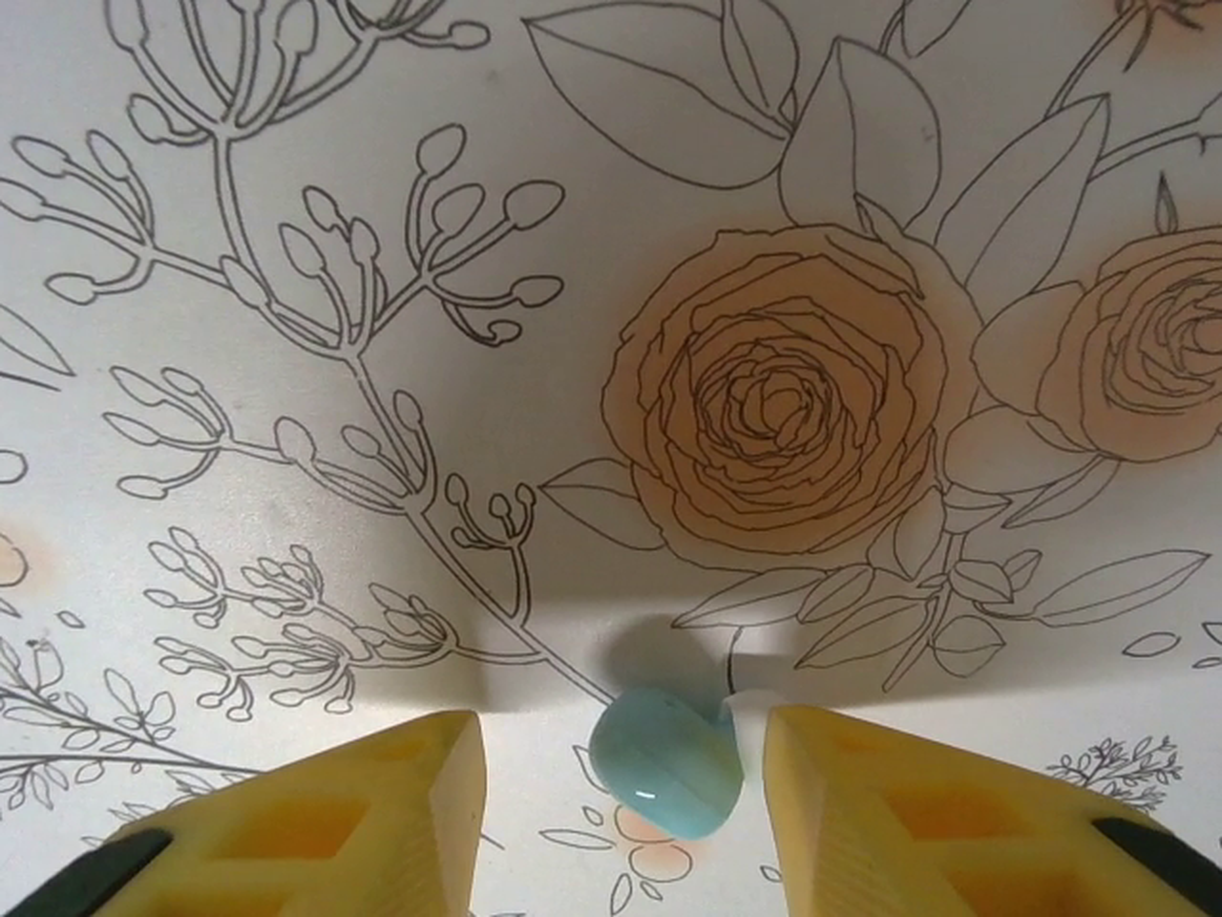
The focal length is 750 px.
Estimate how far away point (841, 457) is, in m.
0.083
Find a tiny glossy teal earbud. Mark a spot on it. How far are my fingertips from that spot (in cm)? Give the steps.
Where the fingertips would meet: pixel (626, 742), depth: about 9.3 cm
Tiny glossy teal earbud: pixel (665, 759), depth: about 8.7 cm
Forward = object depth - fingertip depth = 8.7 - 9.3 = -0.6 cm
Right of the fingertips: about 0.5 cm
Down from the fingertips: about 0.0 cm
Total distance = sqrt(forward^2 + right^2 + down^2) = sqrt((-0.6)^2 + 0.5^2 + 0.0^2) = 0.8 cm
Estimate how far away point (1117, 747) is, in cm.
10.2
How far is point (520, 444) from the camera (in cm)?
8.3
